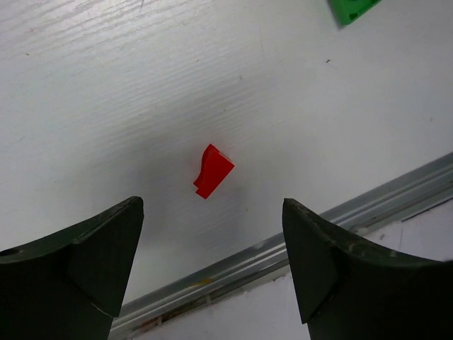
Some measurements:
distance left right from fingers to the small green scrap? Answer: 8.3 centimeters to the right
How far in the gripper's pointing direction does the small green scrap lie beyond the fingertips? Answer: 10.5 centimeters
